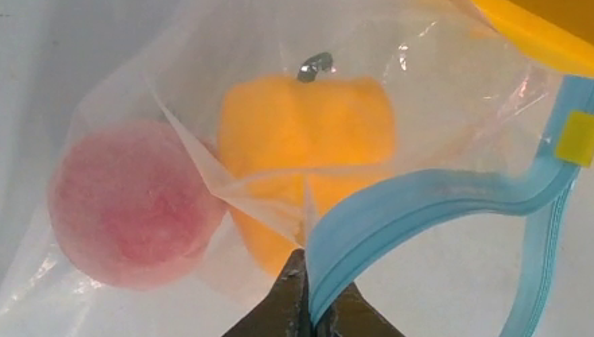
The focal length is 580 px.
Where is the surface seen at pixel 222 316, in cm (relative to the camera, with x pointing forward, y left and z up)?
(30.8, 3.9, -7.9)

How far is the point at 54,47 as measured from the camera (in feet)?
0.887

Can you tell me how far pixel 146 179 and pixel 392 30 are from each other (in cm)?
17.1

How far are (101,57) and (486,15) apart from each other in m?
0.187

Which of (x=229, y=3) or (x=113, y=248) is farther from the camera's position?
(x=229, y=3)

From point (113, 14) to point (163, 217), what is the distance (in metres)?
0.109

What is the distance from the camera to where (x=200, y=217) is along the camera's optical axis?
0.236 meters

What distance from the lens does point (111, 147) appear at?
23.7 centimetres

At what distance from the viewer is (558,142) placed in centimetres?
16.0

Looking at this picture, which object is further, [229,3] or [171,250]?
[229,3]

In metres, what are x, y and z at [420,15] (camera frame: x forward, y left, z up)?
(0.333, -0.071, 0.088)

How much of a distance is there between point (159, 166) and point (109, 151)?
2.1 centimetres

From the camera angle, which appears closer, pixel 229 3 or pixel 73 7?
pixel 73 7

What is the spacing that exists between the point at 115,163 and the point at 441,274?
21.3 centimetres

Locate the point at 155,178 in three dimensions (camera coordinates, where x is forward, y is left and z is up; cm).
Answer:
(23.2, 5.6, -0.4)

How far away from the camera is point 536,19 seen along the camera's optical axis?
29.2cm

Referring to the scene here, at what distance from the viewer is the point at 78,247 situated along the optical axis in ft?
0.741

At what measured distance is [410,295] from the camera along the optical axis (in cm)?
34.8

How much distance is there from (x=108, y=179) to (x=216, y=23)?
10.5cm

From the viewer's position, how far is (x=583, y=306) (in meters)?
0.401

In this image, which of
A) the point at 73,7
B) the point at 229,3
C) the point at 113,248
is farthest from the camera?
the point at 229,3

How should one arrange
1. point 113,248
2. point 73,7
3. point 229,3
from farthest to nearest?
point 229,3 > point 73,7 > point 113,248

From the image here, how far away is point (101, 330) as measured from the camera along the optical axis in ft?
0.942
